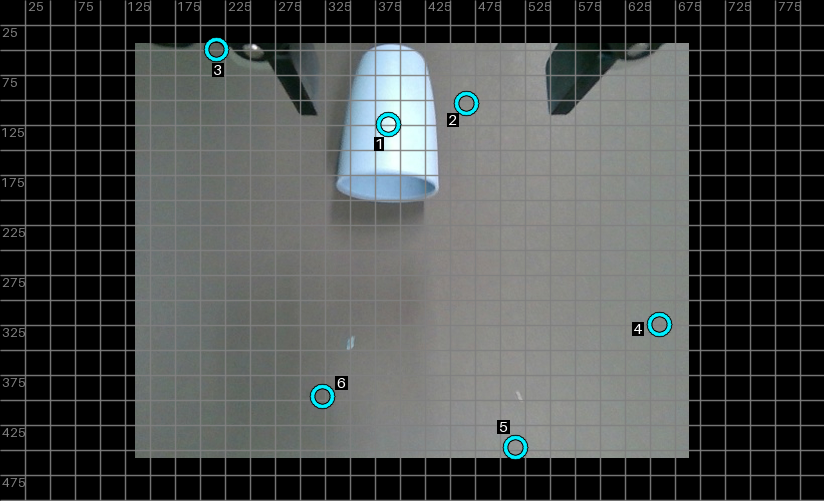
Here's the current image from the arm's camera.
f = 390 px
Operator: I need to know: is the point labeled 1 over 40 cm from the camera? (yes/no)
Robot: no
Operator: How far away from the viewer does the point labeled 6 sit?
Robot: ~33.3 cm
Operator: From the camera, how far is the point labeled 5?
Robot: ~33.1 cm
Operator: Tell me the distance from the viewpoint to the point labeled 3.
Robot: ~33.7 cm
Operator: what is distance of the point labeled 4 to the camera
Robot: ~33.1 cm
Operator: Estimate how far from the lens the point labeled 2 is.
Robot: ~33.4 cm
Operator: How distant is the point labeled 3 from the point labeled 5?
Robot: ~43.4 cm
